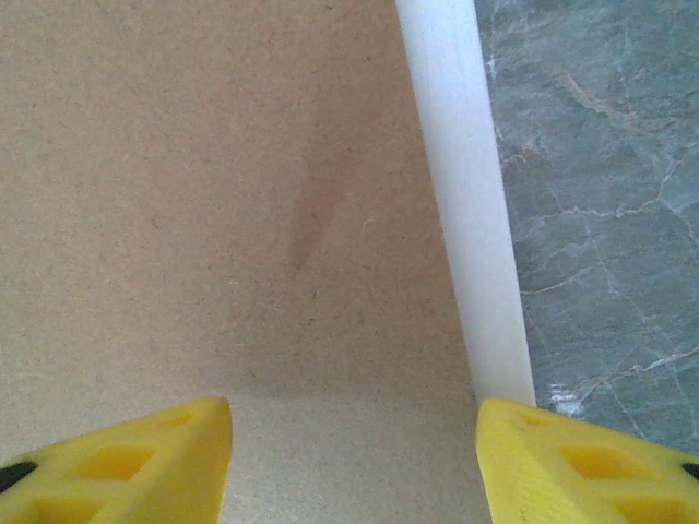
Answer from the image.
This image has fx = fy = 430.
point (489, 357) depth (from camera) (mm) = 121
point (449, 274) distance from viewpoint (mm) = 118
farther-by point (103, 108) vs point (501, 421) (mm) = 42
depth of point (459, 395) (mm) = 126
